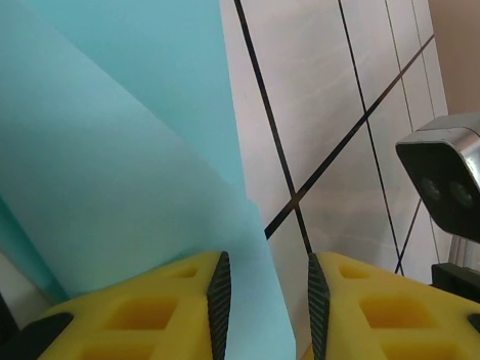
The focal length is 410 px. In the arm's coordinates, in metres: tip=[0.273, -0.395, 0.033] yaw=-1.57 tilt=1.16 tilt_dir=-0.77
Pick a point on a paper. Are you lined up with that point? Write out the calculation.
Paper: pixel (90, 131)
Going straight down, the gripper lands at: (189, 265)
Error right in the image ≈ -0.040 m
Error up in the image ≈ 0.027 m
Image right, in the arm's axes = (cos(yaw), sin(yaw)) = (cos(-1.57), sin(-1.57)) = (0.001, -1.000)
Image up, in the arm's axes = (-sin(yaw), cos(yaw)) = (1.000, 0.001)
Move = error right · image right + error up · image up = -0.040 · (0.001, -1.000) + 0.027 · (1.000, 0.001) = (0.027, 0.040) m
Target = tip + move = (0.273, -0.395) + (0.027, 0.040) = (0.300, -0.355) m
Distance to move = √(0.027² + 0.040²) = 0.048 m
Lined up (within 0.02 m)? 0.048 ≥ 0.02, so no
